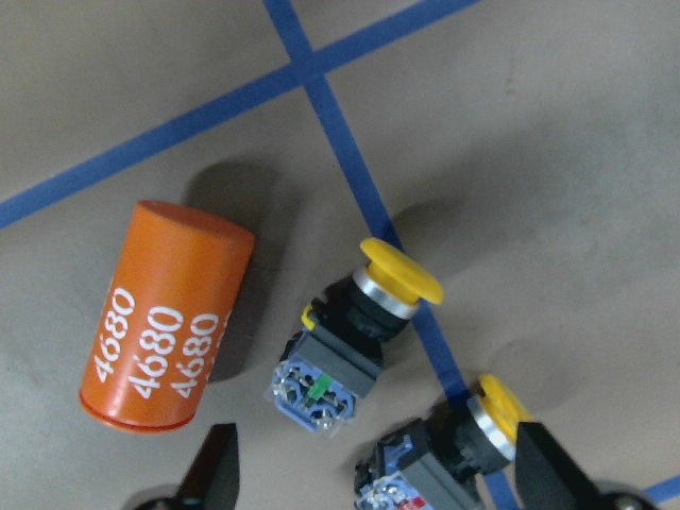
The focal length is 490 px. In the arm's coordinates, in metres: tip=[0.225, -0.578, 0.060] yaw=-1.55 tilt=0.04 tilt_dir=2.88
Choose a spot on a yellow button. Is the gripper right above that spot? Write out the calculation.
Yellow button: at (356, 335)
Spot straight below the gripper: (375, 395)
Offset right in the image: about -0.007 m
Offset up in the image: about 0.023 m
Image right, in the arm's axes = (cos(yaw), sin(yaw)) = (cos(-1.55), sin(-1.55)) = (0.021, -1.000)
Image up, in the arm's axes = (-sin(yaw), cos(yaw)) = (1.000, 0.021)
Move = offset right * image right + offset up * image up = -0.007 * (0.021, -1.000) + 0.023 * (1.000, 0.021) = (0.023, 0.007) m
New position = tip + move = (0.225, -0.578) + (0.023, 0.007) = (0.248, -0.571) m
Distance to move = sqrt(0.023^2 + 0.007^2) = 0.024 m
Lined up (within 0.02 m)? 0.024 >= 0.02, so no
